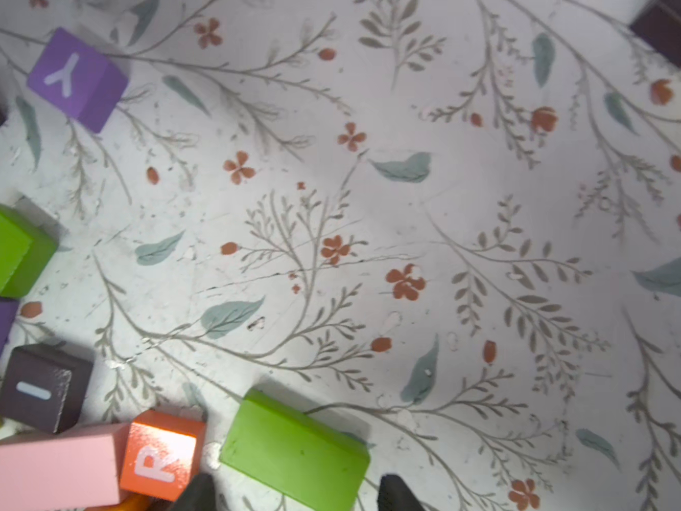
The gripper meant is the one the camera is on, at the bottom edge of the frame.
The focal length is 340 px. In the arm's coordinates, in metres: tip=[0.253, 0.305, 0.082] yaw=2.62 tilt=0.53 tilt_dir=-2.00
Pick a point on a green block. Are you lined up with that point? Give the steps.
Green block: at (305, 459)
Going straight down, the gripper lands at: (304, 438)
Error right in the image ≈ 0.001 m
Error up in the image ≈ -0.008 m
Image right, in the arm's axes = (cos(yaw), sin(yaw)) = (cos(2.62), sin(2.62)) = (-0.867, 0.498)
Image up, in the arm's axes = (-sin(yaw), cos(yaw)) = (-0.498, -0.867)
Move = error right · image right + error up · image up = 0.001 · (-0.867, 0.498) + (-0.008) · (-0.498, -0.867) = (0.003, 0.007) m
Target = tip + move = (0.253, 0.305) + (0.003, 0.007) = (0.256, 0.312) m
Distance to move = √(0.003² + 0.007²) = 0.008 m
Lined up (within 0.02 m)? 0.008 < 0.02, so yes
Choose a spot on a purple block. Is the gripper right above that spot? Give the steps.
Purple block: at (77, 80)
Going straight down, the gripper lands at: (304, 438)
Error right in the image ≈ -0.103 m
Error up in the image ≈ 0.145 m
Image right, in the arm's axes = (cos(yaw), sin(yaw)) = (cos(2.62), sin(2.62)) = (-0.867, 0.498)
Image up, in the arm's axes = (-sin(yaw), cos(yaw)) = (-0.498, -0.867)
Move = error right · image right + error up · image up = -0.103 · (-0.867, 0.498) + 0.145 · (-0.498, -0.867) = (0.017, -0.177) m
Target = tip + move = (0.253, 0.305) + (0.017, -0.177) = (0.270, 0.128) m
Distance to move = √(0.017² + (-0.177)²) = 0.178 m
Lined up (within 0.02 m)? 0.178 ≥ 0.02, so no
